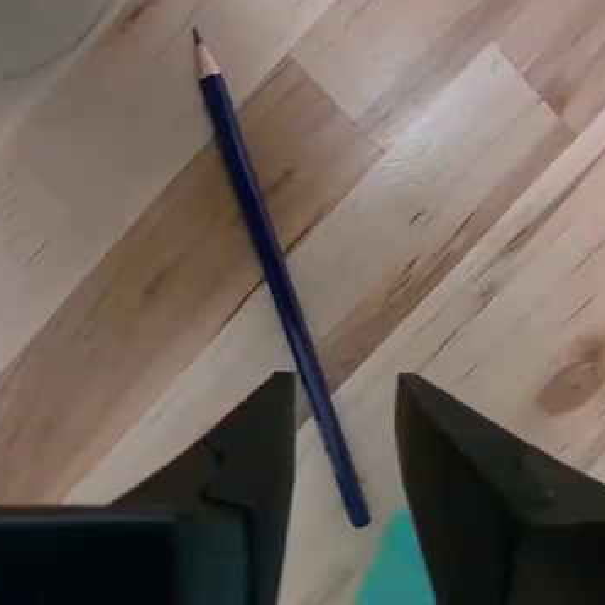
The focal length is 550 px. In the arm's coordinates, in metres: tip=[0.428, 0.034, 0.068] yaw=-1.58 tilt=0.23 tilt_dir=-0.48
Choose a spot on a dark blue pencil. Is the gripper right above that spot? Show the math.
Dark blue pencil: pixel (267, 267)
Spot straight below the gripper: (311, 329)
Gap right in the picture ≈ -0.014 m
Gap up in the picture ≈ 0.021 m
Picture right, in the arm's axes = (cos(yaw), sin(yaw)) = (cos(-1.58), sin(-1.58)) = (-0.009, -1.000)
Picture up, in the arm's axes = (-sin(yaw), cos(yaw)) = (1.000, -0.009)
Move = gap right × picture right + gap up × picture up = -0.014 × (-0.009, -1.000) + 0.021 × (1.000, -0.009) = (0.021, 0.014) m
Goal = tip + move = (0.428, 0.034) + (0.021, 0.014) = (0.449, 0.048) m
Distance to move = √(0.021² + 0.014²) = 0.025 m
Lined up (within 0.02 m)? 0.025 ≥ 0.02, so no
